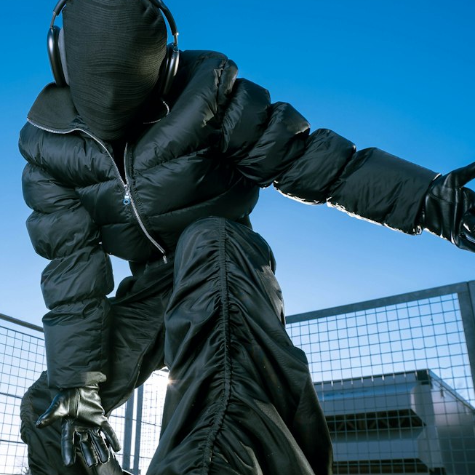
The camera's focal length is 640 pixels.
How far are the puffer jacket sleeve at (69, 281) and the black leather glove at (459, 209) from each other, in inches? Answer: Roughly 28.3 in in a straight line.
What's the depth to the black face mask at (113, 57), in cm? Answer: About 112.3 cm from the camera.
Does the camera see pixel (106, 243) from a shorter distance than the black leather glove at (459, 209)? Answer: nope
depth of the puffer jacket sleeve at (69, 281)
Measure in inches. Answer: Estimated at 49.6 in.
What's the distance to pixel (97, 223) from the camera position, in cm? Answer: About 129.9 cm from the camera.
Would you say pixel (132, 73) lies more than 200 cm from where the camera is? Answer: nope
